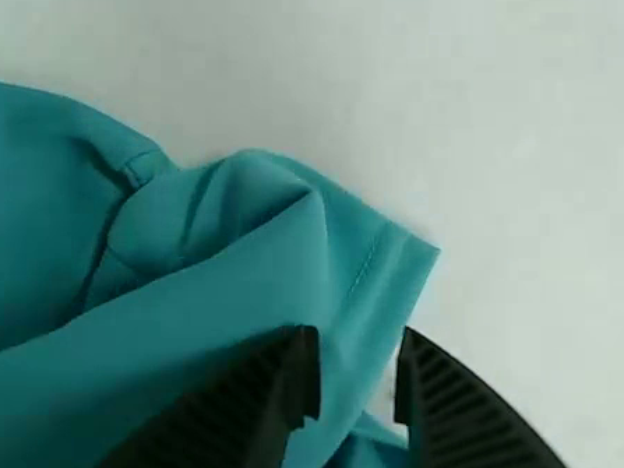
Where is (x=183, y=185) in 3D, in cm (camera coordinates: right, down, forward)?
(-3.2, -1.2, 15.9)

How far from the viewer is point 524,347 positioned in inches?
6.51

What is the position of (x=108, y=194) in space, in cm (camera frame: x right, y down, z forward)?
(-5.2, -1.0, 16.6)

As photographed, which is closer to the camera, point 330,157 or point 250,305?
point 250,305

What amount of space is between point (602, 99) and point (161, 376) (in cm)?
13.3

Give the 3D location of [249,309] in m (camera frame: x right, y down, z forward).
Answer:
(-0.014, 0.016, 0.137)

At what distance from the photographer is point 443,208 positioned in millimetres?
170

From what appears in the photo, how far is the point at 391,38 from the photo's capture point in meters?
0.174

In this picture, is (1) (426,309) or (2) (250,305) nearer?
(2) (250,305)

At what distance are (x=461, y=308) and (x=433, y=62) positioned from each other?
68mm

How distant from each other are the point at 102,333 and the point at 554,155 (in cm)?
12.2

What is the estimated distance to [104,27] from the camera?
181 mm

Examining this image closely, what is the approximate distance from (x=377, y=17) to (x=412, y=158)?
0.131 feet

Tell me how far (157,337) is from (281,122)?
7.0cm

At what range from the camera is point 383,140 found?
172 millimetres

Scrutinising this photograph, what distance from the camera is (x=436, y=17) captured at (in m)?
0.173

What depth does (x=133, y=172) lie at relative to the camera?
16.3cm

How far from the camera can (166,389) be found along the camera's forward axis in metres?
0.138

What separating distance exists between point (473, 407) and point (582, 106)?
0.332 feet

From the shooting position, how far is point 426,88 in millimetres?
172
